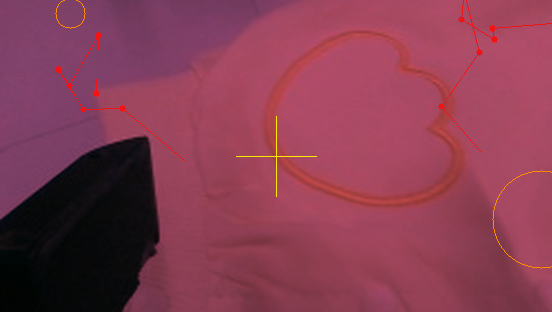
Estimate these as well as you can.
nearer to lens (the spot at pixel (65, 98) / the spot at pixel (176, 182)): The spot at pixel (176, 182).
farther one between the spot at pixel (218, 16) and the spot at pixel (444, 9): The spot at pixel (218, 16).
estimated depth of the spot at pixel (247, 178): 0.138 m.
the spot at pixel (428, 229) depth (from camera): 0.127 m.
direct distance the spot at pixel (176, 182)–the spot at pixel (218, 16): 0.076 m.
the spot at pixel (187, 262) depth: 0.141 m.
